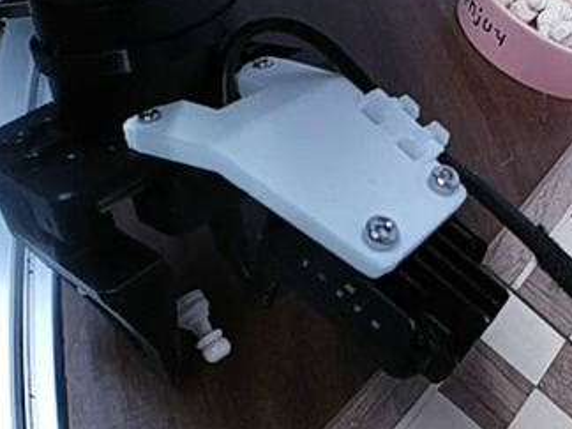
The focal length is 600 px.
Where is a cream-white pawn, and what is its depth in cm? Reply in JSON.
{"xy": [193, 306], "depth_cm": 22.9}
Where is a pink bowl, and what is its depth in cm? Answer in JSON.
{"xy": [511, 45], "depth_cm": 33.7}
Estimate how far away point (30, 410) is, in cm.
20.4
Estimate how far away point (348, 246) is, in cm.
11.7
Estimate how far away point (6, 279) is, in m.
0.226
